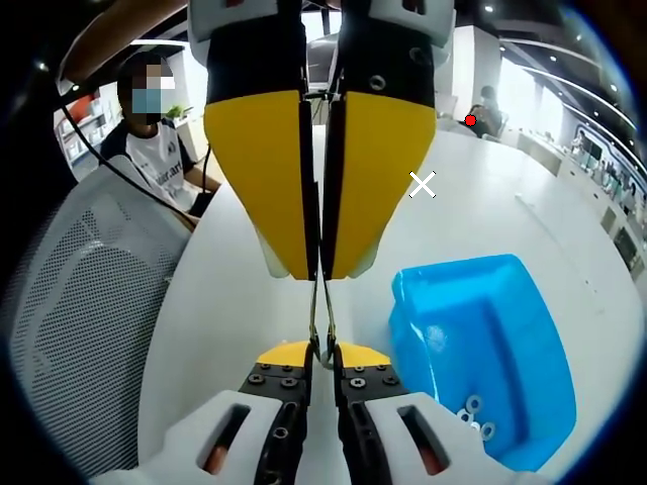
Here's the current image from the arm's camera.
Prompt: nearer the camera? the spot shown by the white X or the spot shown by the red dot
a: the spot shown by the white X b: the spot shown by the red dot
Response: a

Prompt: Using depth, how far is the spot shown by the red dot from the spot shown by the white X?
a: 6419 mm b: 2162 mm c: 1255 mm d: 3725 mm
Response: b

